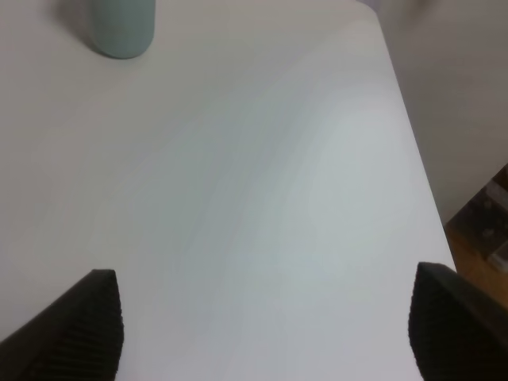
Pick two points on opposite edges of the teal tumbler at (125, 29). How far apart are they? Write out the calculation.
Physical span ≈ 6.9 cm
Endpoints: (90, 29), (154, 29)
Span in the image = 154 - 90 = 64 px
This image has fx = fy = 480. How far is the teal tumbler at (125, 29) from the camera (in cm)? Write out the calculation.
Distance from the camera = focal length × physical span / span in the image = 480 × 6.9 / 64 = 51.8 cm
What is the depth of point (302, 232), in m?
0.444
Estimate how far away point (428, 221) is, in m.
0.491
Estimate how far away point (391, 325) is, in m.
0.399
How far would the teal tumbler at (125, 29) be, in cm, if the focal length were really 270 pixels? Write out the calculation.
Distance from the camera = focal length × physical span / span in the image = 270 × 6.9 / 64 = 29.1 cm
